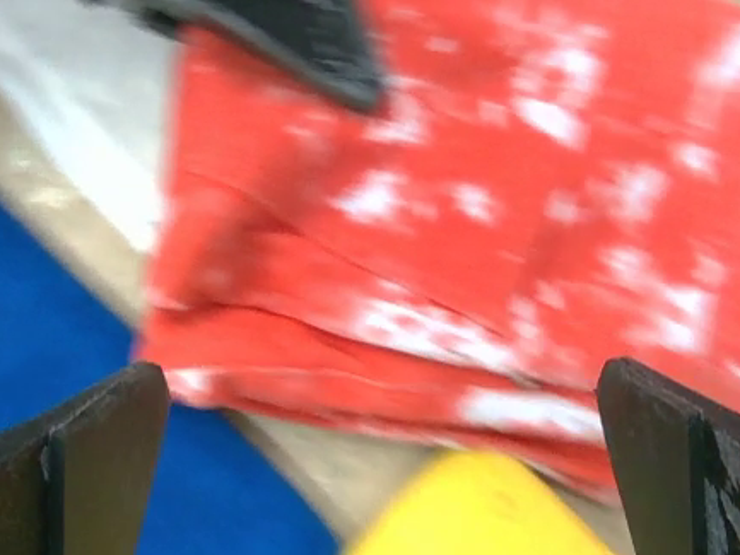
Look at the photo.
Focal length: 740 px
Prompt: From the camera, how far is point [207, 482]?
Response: ~10.7 in

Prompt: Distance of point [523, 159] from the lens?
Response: ~10.6 in

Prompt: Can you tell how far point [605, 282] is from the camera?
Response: ~10.8 in

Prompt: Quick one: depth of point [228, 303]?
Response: ~9.7 in

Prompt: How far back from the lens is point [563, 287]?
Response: ~10.6 in

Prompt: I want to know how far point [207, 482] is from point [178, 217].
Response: ~4.0 in

